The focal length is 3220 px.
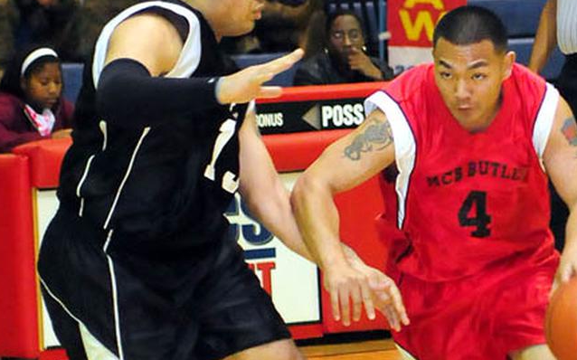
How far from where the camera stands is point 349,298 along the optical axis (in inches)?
341

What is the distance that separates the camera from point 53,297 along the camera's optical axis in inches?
362

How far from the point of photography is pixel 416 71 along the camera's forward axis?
31.9 ft

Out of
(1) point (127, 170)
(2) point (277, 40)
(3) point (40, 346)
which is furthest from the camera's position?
(2) point (277, 40)

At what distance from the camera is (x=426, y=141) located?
9.36 metres

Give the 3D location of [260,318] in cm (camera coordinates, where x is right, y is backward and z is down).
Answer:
(-8, -899, 39)

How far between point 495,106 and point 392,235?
24.2 inches

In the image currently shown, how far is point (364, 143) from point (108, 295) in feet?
3.07

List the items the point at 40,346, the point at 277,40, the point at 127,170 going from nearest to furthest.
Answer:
the point at 127,170 → the point at 40,346 → the point at 277,40

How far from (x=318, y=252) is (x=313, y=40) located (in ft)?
37.7

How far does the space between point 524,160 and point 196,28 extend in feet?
4.04

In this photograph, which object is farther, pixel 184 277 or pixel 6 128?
pixel 6 128

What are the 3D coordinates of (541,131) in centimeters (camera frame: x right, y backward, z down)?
(73, -936, -14)

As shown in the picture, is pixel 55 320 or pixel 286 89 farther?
pixel 286 89

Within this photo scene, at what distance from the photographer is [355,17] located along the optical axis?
19234 mm

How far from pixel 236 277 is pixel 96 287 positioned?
0.44 m

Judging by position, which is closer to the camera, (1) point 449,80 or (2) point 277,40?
(1) point 449,80

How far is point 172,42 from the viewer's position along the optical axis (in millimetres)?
8525

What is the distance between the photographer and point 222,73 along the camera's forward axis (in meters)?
8.95

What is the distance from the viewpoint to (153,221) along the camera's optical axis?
8.78 m

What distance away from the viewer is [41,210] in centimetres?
1451

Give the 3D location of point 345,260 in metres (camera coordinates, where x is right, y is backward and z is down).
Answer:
(0.15, -8.83, 0.22)

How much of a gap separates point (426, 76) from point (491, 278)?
2.13 ft
